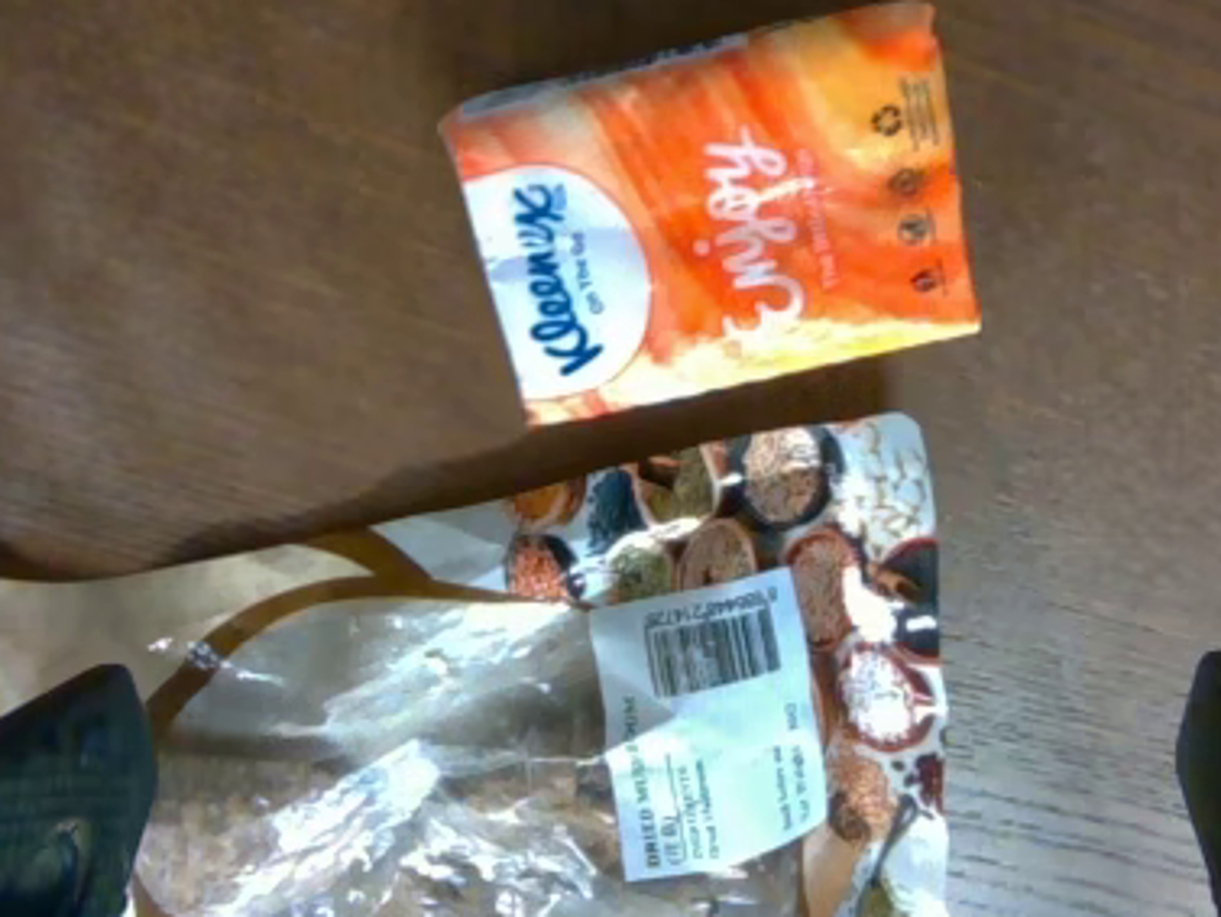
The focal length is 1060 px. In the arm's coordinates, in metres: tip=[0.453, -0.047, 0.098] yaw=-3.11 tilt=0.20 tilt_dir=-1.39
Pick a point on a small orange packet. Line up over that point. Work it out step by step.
Small orange packet: pixel (710, 186)
Spot straight below the gripper: (684, 387)
Offset right in the image ≈ 0.004 m
Offset up in the image ≈ 0.040 m
Image right, in the arm's axes = (cos(yaw), sin(yaw)) = (cos(-3.11), sin(-3.11)) = (-1.000, -0.032)
Image up, in the arm's axes = (-sin(yaw), cos(yaw)) = (0.032, -1.000)
Move = offset right · image right + offset up · image up = 0.004 · (-1.000, -0.032) + 0.040 · (0.032, -1.000) = (-0.003, -0.040) m
Target = tip + move = (0.453, -0.047) + (-0.003, -0.040) = (0.450, -0.087) m
Distance to move = √((-0.003)² + (-0.040)²) = 0.040 m
Lined up before moving (within 0.02 m)? 0.040 ≥ 0.02, so no
